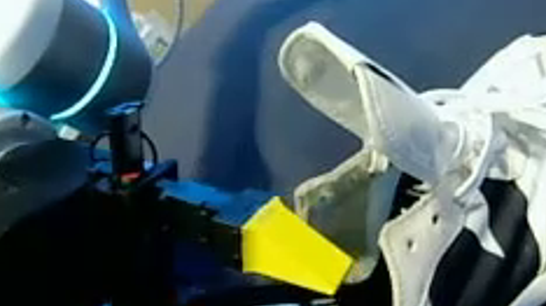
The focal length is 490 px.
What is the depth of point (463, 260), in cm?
19.5
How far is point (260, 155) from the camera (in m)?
0.51
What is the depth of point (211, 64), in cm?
79.6
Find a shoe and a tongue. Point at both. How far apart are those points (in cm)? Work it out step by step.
Shoe: at (467, 209), depth ≈ 19.7 cm
Tongue: at (400, 117), depth ≈ 16.5 cm
Difference in the image plane ≈ 5.1 cm
Depth difference = 19.7 - 16.5 = 3.2 cm
Distance = √(difference in the image plane² + depth difference²) = √(5.1² + 3.2²) = 6.0 cm
